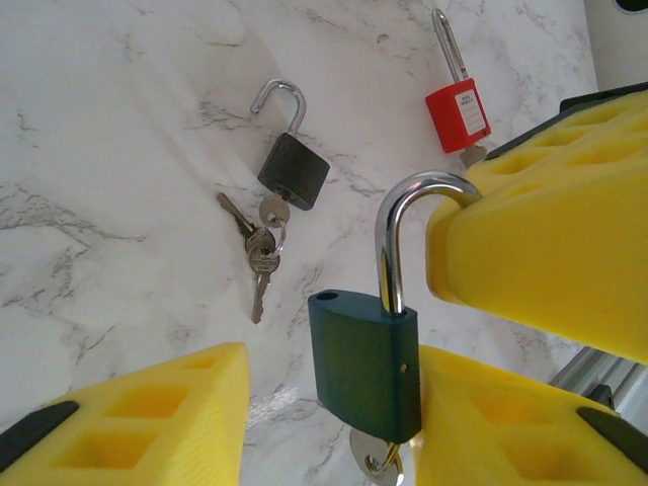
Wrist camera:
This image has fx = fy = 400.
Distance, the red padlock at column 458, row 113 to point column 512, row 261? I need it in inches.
9.7 inches.

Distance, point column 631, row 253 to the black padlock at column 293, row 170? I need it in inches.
6.3 inches.

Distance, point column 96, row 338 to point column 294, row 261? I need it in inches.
3.8 inches.

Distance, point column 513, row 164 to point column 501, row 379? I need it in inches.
1.8 inches.

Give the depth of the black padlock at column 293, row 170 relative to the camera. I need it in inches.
7.9 inches.

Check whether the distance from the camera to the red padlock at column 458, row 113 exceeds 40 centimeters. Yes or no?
No.

